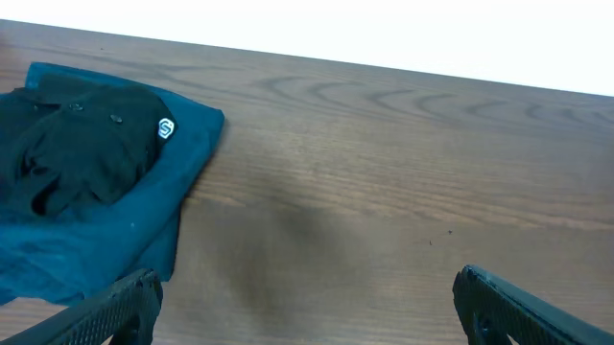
Input: From the tips of the fingers, how far is it to the black garment located at (x=86, y=130)? A rough figure will do.
Output: 0.31 m
Input: Distance of the cloth located at (x=69, y=252) from the lens? A rough figure will do.
Output: 0.28 m
Input: how far sideways is the cloth located at (x=69, y=252) from the tool tip
A rough figure will do.
Output: 0.21 m left
